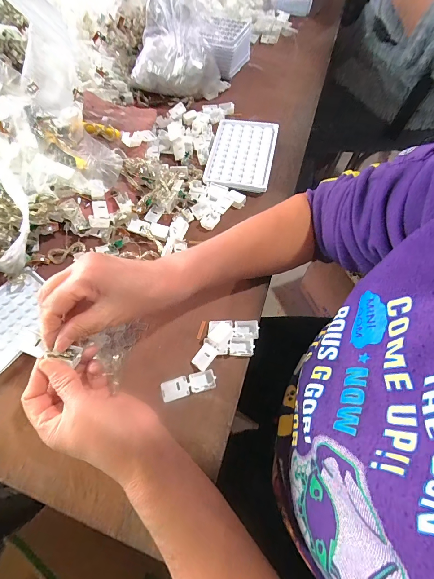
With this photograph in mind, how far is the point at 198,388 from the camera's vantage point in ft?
1.04

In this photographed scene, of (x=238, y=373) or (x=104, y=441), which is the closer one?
(x=104, y=441)

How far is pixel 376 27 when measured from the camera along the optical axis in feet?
2.42

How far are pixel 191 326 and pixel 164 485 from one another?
15.7 cm

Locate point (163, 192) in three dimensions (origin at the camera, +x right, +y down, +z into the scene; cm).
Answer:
(-7.6, -13.7, 41.3)

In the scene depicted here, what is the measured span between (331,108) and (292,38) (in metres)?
0.23

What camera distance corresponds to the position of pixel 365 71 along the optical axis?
76.9 cm

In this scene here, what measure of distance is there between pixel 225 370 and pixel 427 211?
228 millimetres

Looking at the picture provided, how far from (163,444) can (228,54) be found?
0.65 m

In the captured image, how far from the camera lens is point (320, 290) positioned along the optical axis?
1.06m

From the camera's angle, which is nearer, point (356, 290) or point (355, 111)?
point (356, 290)

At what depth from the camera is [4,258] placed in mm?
324

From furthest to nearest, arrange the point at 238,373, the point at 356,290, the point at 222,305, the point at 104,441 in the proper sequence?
the point at 222,305, the point at 238,373, the point at 356,290, the point at 104,441

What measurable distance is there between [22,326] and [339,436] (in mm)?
346

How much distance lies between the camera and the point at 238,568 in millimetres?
225

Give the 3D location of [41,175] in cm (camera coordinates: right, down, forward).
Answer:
(-23.5, -15.2, 38.2)

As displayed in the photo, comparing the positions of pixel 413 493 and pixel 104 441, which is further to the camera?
pixel 104 441

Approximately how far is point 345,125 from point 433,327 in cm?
82.3

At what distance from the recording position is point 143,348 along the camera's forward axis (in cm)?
33.8

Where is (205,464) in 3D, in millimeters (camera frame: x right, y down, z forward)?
(-12, 163, 291)

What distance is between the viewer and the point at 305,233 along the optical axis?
330mm

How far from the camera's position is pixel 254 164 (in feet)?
1.49

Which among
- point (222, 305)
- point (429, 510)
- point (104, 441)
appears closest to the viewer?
point (429, 510)
